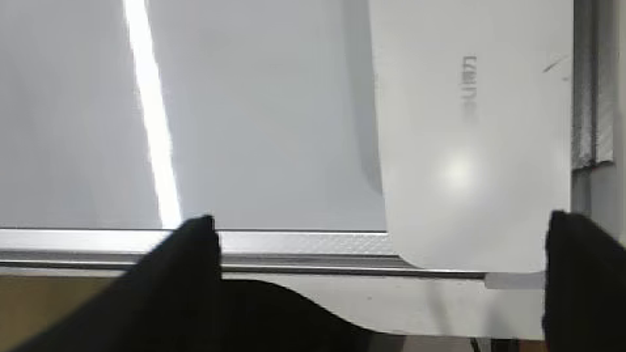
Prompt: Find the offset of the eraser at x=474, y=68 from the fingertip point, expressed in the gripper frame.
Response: 1.2 inches right, 0.3 inches up, 3.4 inches forward

